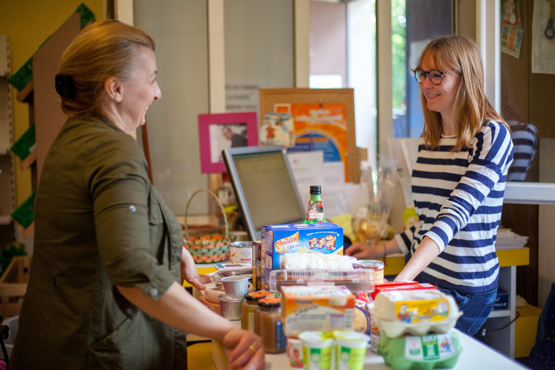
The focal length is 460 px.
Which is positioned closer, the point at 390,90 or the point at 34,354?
the point at 34,354

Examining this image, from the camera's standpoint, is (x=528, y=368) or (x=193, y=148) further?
(x=193, y=148)

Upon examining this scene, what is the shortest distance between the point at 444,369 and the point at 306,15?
7.82 feet

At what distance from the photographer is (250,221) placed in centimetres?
198

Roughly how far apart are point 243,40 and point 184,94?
1.63 ft

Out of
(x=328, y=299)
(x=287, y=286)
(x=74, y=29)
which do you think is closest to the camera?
(x=328, y=299)

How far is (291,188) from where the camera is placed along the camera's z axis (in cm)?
218

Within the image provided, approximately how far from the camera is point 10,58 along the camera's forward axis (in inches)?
180

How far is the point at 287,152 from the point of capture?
2.56 meters

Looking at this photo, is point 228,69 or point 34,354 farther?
point 228,69

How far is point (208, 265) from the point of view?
2.01m

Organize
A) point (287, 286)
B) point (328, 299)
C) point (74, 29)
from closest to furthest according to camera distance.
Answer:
1. point (328, 299)
2. point (287, 286)
3. point (74, 29)

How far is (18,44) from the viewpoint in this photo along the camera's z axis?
4.59 metres

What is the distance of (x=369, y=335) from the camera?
1.08 meters

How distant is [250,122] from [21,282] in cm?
173

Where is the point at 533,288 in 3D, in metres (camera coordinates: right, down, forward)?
(1.42, 0.57, 2.57)

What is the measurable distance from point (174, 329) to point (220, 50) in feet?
6.31

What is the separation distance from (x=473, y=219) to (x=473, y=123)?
1.12ft

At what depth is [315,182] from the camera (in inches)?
98.7

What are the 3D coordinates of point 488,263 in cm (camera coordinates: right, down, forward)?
(76, 28, 167)

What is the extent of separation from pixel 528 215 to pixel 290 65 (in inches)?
64.7

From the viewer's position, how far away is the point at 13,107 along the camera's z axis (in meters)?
4.59

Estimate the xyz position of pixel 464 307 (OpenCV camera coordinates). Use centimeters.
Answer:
(67, 44, 167)
